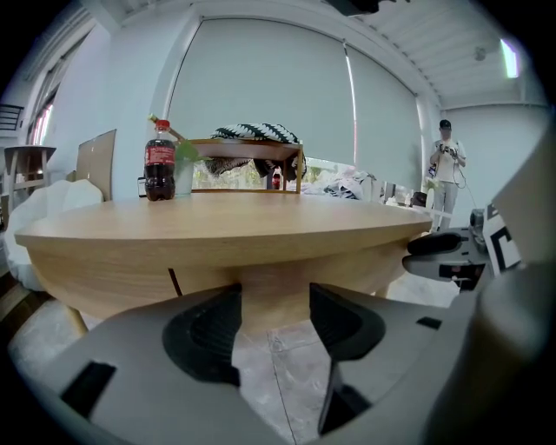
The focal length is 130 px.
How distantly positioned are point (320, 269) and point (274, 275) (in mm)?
36

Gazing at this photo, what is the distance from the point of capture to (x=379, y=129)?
1.115 metres

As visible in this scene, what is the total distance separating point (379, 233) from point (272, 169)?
84.2 cm

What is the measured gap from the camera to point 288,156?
69.0 centimetres

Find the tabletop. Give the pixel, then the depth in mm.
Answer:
(261, 258), 60 mm

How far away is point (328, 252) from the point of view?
7.2 cm

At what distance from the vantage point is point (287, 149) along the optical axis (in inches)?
22.19

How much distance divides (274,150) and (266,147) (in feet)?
0.226

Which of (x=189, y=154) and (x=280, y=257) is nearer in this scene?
(x=280, y=257)

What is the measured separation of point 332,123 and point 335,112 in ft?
0.467

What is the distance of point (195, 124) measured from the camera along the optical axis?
2.579 feet

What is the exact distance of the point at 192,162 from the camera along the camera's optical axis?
0.336 metres

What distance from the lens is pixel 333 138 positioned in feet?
3.436

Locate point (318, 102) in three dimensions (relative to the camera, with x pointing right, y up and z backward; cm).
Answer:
(37.1, 109.0, -92.7)

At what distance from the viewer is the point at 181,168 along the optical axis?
31.8 cm

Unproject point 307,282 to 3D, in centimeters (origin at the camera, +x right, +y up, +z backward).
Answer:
(2.3, -4.7, -9.6)

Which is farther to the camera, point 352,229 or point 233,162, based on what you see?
point 233,162

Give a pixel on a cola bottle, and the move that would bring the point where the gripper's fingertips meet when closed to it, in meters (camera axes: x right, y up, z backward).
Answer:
(161, 161), offset (-0.218, 0.164, -0.068)

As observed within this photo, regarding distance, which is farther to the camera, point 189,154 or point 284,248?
point 189,154

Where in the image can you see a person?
(445, 169)

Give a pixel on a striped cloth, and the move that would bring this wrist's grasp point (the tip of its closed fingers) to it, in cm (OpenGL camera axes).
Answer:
[256, 132], offset (-9.1, 40.7, -34.5)
